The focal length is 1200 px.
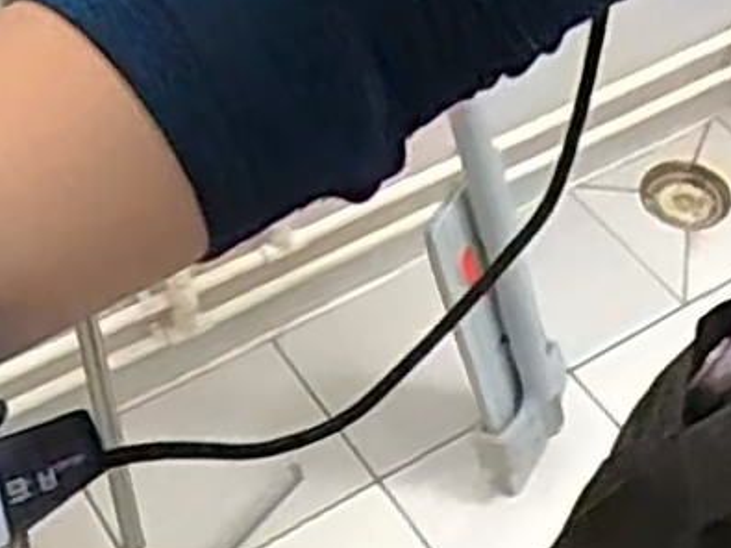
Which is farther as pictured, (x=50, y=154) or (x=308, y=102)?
(x=308, y=102)

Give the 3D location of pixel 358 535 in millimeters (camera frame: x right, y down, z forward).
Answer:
(-9, 324, 1482)

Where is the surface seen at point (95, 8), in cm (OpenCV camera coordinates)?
(-6.0, -6.0, 28.3)

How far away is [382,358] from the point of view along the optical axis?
1490mm

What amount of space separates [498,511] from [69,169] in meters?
1.302

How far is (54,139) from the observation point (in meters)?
0.269

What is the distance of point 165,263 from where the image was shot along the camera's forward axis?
30.8 cm

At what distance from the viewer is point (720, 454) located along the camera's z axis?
1.634 feet

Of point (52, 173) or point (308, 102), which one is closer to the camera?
point (52, 173)

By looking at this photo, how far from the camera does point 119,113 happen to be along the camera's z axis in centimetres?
27.7

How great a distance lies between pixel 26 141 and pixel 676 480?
1.212 ft

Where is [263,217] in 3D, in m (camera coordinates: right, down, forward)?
(-0.026, -0.015, 0.320)

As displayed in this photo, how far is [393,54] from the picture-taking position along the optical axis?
31.3 centimetres

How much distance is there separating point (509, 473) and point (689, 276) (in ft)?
1.527

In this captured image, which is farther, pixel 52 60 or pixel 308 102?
pixel 308 102

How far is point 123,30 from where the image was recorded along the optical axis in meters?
0.282

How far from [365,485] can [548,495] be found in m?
0.239

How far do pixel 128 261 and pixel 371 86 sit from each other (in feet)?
0.250

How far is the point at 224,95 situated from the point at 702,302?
1484mm

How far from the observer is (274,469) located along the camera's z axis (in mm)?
1518

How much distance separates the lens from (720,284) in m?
1.701
